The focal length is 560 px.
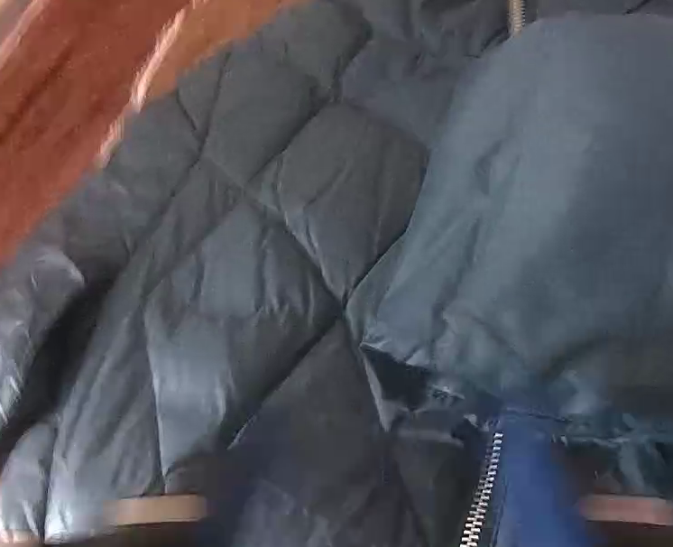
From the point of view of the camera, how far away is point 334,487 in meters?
0.201

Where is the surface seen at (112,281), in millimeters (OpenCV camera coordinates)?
(-130, 4, 310)

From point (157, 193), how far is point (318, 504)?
0.216m

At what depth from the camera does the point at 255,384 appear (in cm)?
24.2

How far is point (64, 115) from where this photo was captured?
529mm

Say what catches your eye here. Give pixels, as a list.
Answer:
- folded sleeve (528, 400)

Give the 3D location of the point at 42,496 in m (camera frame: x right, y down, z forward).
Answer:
(-0.166, 0.123, 0.267)

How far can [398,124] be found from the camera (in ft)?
0.949

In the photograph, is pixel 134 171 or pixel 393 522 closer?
pixel 393 522

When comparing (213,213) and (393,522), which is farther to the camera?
(213,213)

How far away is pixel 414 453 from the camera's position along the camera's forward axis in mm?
201

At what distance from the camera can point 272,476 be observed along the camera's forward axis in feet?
0.705

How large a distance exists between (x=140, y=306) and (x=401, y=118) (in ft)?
0.574

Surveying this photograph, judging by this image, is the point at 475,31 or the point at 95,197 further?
the point at 95,197

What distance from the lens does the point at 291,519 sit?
202 millimetres

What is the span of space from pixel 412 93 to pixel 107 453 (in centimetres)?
24.8

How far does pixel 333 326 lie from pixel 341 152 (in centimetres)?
9.9

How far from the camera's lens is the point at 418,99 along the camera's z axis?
0.292 metres
